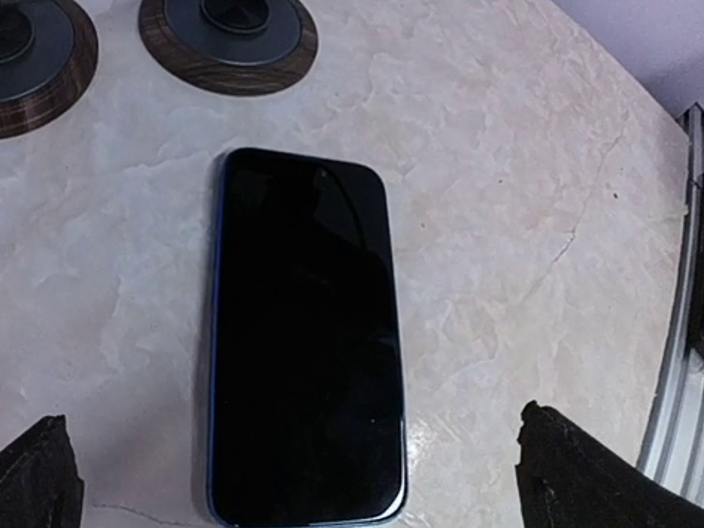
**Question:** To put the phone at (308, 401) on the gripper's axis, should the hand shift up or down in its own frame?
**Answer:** down

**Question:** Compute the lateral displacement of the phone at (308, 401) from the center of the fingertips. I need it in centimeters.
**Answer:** 0.5cm right

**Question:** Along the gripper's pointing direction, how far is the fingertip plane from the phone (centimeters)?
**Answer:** 6.1cm

